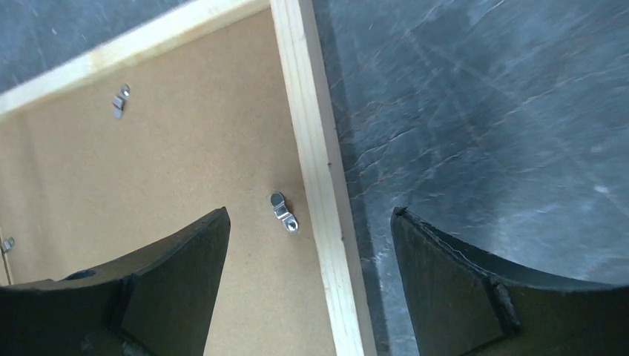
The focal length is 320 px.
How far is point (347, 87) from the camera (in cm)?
16.6
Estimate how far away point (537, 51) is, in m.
0.134
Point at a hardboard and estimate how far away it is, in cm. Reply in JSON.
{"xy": [110, 181], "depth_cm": 22.2}
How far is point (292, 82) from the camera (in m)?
0.159
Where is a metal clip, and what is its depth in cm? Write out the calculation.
Position in the image: (121, 98)
Opposite edges: (115, 116), (126, 84)
Size in pixels = sqrt((126 - 115)**2 + (116 - 84)**2) = 34 px
True size ~ 2.2 cm
Distance = focal length * true size / size in pixels = 320 * 2.2 / 34 = 20.7 cm
